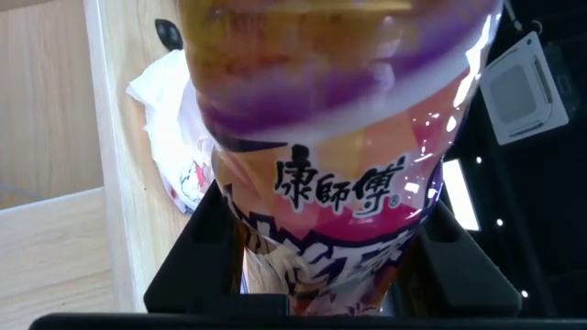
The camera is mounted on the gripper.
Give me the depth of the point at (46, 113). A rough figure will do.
96cm, roughly.
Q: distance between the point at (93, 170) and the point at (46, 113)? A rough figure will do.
It's about 27cm.
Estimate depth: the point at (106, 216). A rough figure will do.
About 32cm from the camera.
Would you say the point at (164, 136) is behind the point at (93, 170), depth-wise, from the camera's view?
no
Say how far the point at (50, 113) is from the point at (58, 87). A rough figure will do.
Close to 9cm.
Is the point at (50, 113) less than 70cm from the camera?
no
